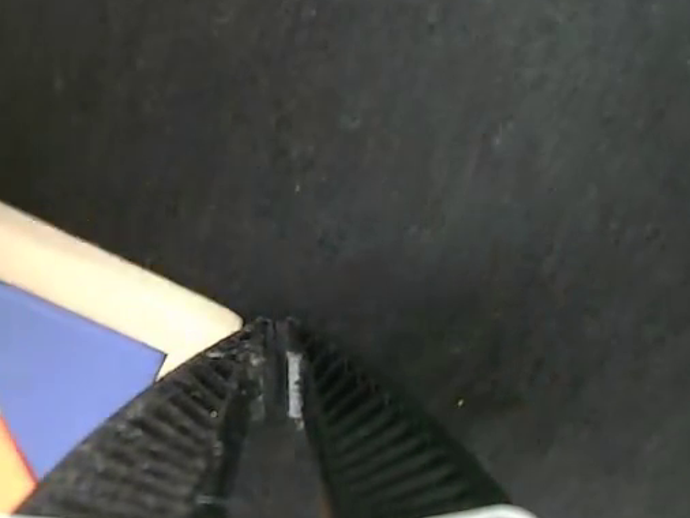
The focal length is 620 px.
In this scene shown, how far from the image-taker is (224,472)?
0.10 metres

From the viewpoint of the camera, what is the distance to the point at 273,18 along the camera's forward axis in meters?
0.10

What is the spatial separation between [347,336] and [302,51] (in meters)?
0.05

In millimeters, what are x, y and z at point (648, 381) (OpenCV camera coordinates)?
(61, 25, 129)

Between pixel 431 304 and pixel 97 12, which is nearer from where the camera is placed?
pixel 97 12

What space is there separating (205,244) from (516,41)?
2.51 inches

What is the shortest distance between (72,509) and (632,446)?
0.365ft

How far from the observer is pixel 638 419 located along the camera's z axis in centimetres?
13.3

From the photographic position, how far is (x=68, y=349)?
118mm

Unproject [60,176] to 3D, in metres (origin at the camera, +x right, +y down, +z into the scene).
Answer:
(-0.051, -0.015, 0.108)

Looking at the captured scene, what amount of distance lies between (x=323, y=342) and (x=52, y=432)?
2.34 inches

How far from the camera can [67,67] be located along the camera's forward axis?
102 millimetres

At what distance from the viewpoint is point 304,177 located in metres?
0.11

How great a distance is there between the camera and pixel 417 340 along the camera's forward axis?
12.3cm

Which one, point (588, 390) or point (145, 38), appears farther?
point (588, 390)

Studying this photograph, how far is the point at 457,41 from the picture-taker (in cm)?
10.3

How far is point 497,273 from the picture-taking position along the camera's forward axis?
119 mm

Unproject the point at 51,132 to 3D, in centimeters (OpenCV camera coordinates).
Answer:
(-5.1, -2.2, 10.5)

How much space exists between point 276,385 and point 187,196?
4.2 centimetres

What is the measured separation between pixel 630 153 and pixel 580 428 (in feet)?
0.19
